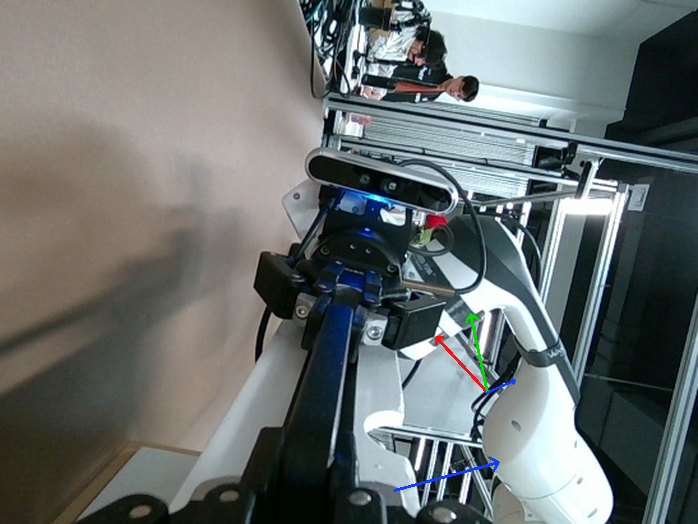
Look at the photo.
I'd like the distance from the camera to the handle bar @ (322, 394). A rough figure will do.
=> 16 centimetres
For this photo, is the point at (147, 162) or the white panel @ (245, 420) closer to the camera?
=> the white panel @ (245, 420)
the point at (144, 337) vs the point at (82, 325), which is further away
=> the point at (144, 337)
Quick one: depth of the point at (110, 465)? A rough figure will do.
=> 38 centimetres
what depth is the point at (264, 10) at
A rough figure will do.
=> 63 centimetres
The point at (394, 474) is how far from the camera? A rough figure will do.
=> 17 centimetres
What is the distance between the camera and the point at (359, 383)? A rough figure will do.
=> 23 centimetres
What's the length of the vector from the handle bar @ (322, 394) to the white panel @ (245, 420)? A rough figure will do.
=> 5 centimetres
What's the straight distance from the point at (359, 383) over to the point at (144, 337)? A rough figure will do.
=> 25 centimetres
